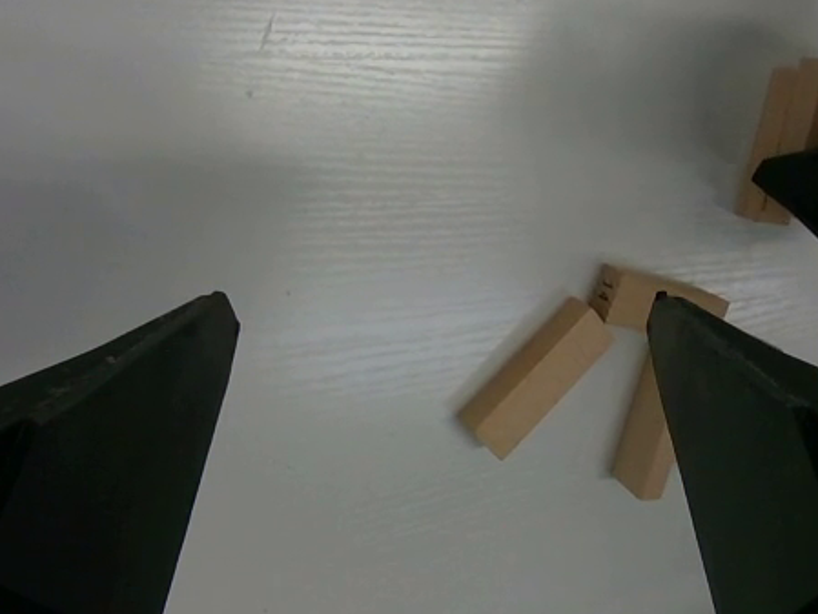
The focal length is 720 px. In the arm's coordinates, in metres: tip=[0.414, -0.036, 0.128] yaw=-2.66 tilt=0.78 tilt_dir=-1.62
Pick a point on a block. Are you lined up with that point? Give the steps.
Block: pixel (574, 339)
Going straight down, the gripper lands at: (296, 210)
Error right in the image ≈ 0.116 m
Error up in the image ≈ -0.068 m
Image right, in the arm's axes = (cos(yaw), sin(yaw)) = (cos(-2.66), sin(-2.66)) = (-0.886, -0.463)
Image up, in the arm's axes = (-sin(yaw), cos(yaw)) = (0.463, -0.886)
Move = error right × image right + error up × image up = 0.116 × (-0.886, -0.463) + (-0.068) × (0.463, -0.886) = (-0.134, 0.007) m
New position = tip + move = (0.414, -0.036) + (-0.134, 0.007) = (0.280, -0.029) m
Distance to move = √((-0.134)² + 0.007²) = 0.134 m
Lined up (within 0.02 m)? 0.134 ≥ 0.02, so no
